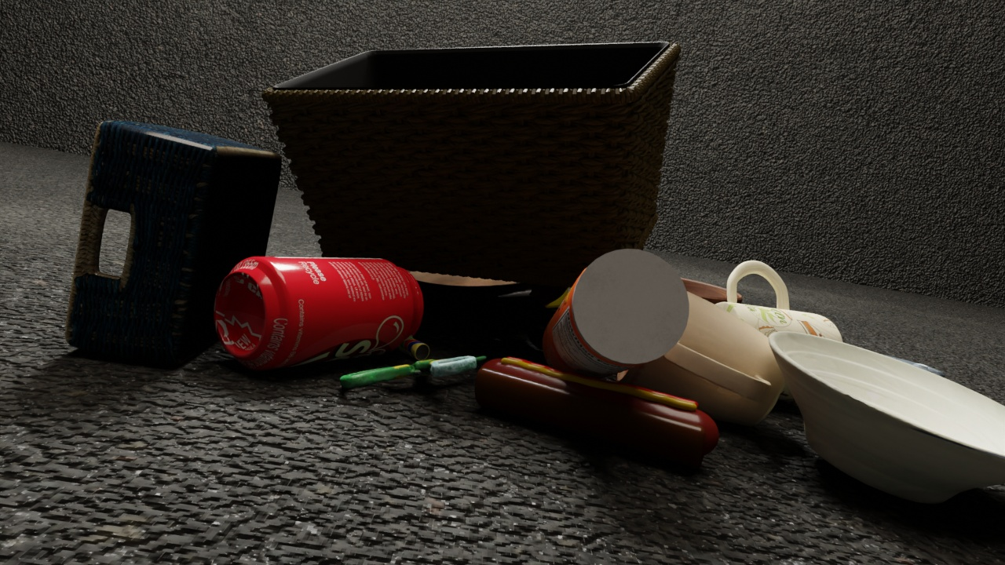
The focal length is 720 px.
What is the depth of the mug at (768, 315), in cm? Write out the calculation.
Edges: (730, 274), (842, 341)
Real size: about 11.2 cm
Apparent size = sqrt((842 - 730)^2 + (341 - 274)^2) = 131 px
Depth = focal length * real size / apparent size = 720 * 11.2 / 131 = 61.6 cm
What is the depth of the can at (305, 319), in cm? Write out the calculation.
Edges: (213, 313), (422, 313)
Real size: about 15.0 cm
Apparent size = 422 - 213 = 209 px
Depth = focal length * real size / apparent size = 720 * 15.0 / 209 = 51.7 cm
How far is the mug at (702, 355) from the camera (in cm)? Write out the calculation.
Edges: (621, 374), (783, 386)
Real size: about 11.8 cm
Apparent size = sqrt((783 - 621)^2 + (386 - 374)^2) = 162 px
Depth = focal length * real size / apparent size = 720 * 11.8 / 162 = 52.4 cm
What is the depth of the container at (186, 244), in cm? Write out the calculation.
Edges: (190, 131), (152, 366)
Real size: about 17.2 cm
Apparent size = sqrt((190 - 152)^2 + (366 - 131)^2) = 238 px
Depth = focal length * real size / apparent size = 720 * 17.2 / 238 = 52.0 cm
